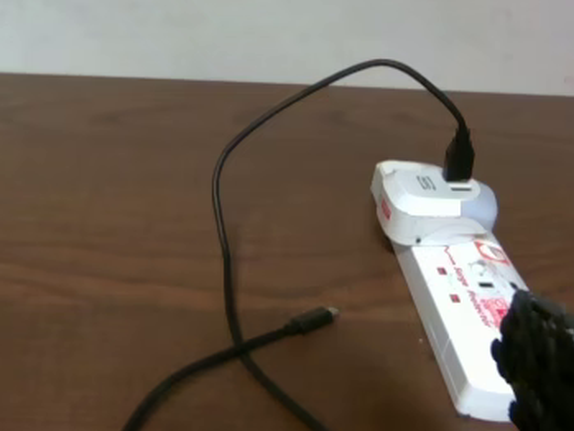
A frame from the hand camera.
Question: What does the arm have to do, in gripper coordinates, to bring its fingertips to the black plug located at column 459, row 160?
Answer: 15.1 centimetres to the right; 7.0 centimetres down; 23.5 centimetres forward

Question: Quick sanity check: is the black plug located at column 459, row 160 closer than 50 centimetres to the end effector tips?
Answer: yes

